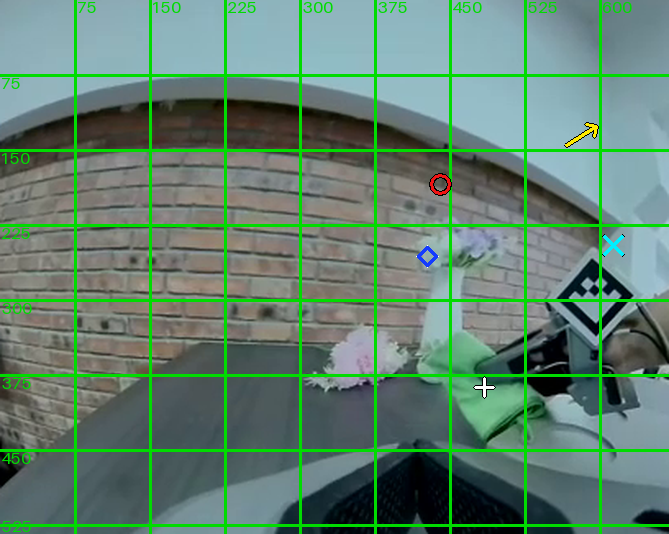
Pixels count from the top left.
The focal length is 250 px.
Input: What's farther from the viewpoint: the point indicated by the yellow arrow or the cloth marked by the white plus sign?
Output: The point indicated by the yellow arrow is more distant.
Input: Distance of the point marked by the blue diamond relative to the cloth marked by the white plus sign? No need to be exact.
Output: Estimated: 311 mm.
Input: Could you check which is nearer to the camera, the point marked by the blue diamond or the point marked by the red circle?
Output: That would be the point marked by the blue diamond.
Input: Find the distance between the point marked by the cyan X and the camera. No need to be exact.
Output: Estimated at 774 mm.
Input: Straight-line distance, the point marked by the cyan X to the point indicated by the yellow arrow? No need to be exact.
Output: Roughly 621 mm in a straight line.
